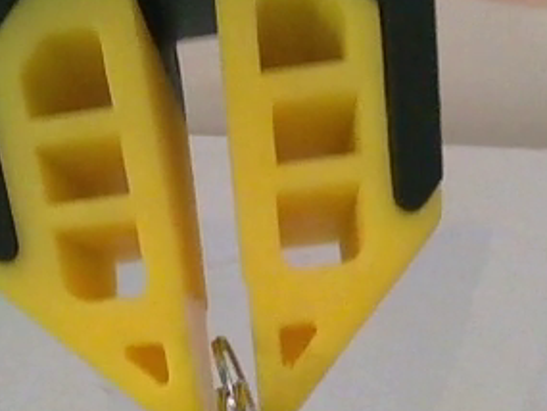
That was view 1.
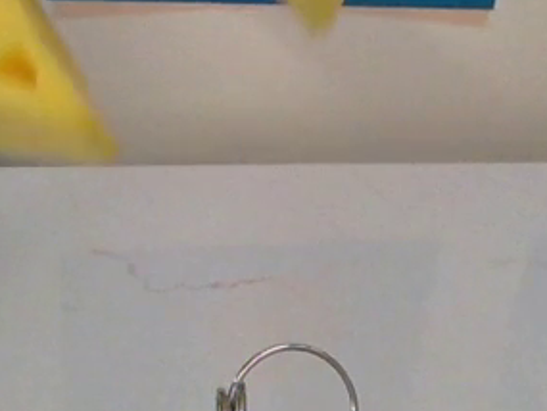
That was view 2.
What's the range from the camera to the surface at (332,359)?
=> 41.6 cm.
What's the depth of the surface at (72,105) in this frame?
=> 10.3 cm.
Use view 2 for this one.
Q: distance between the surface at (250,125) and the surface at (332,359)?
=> 35.1 cm.
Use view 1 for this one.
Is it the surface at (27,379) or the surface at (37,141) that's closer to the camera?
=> The surface at (37,141).
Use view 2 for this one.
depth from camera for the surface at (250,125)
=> 72.3 cm.
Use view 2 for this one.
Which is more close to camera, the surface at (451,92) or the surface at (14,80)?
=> The surface at (14,80).
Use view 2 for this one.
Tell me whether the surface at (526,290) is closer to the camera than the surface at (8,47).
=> No.
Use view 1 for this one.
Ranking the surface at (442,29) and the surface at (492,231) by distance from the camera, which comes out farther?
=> The surface at (442,29).
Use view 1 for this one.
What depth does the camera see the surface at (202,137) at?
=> 64.8 cm.
